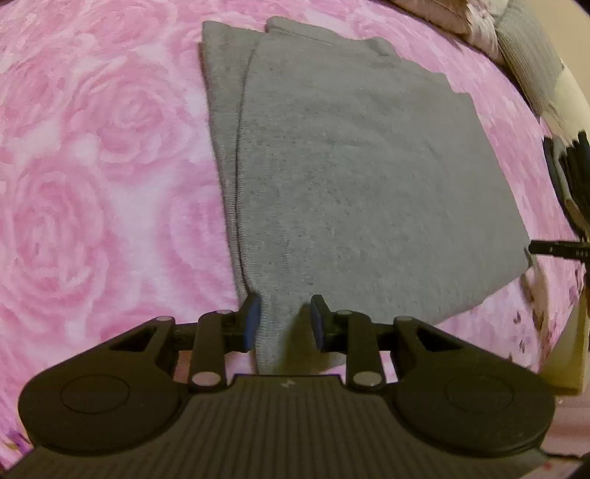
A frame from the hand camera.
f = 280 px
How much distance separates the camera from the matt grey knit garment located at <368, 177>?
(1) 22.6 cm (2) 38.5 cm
1
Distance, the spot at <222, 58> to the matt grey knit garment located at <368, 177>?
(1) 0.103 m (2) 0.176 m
2
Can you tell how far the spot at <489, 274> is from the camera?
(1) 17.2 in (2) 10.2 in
2
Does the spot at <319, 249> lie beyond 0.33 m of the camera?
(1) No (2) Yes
1
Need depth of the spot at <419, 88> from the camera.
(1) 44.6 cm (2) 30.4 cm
2
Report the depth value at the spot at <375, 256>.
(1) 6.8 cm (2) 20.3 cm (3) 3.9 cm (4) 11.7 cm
2
